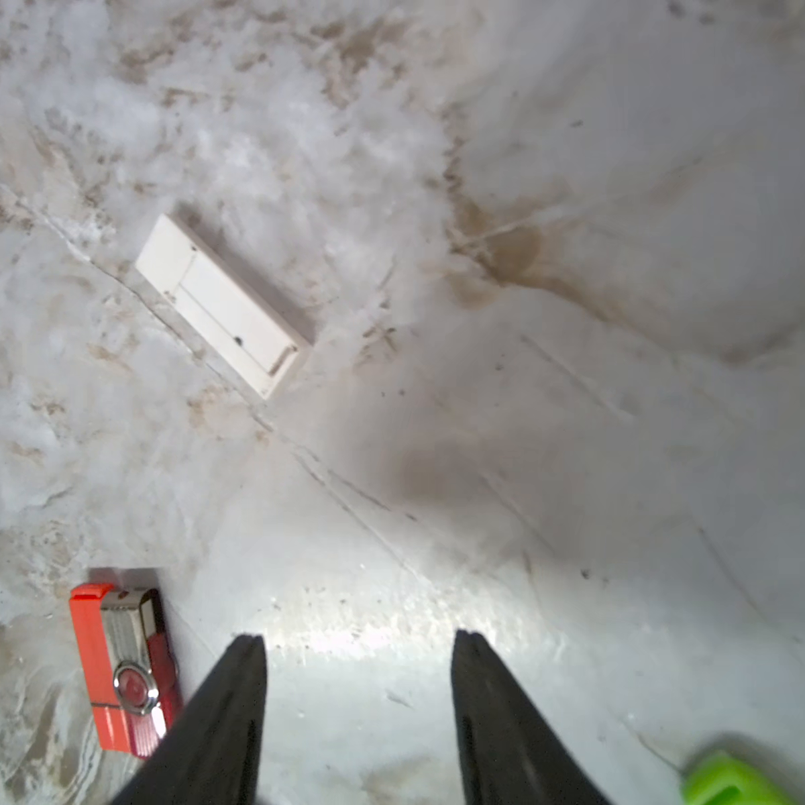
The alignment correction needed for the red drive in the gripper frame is 7.7cm to the left and 5.3cm down.
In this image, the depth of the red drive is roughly 14.9cm.
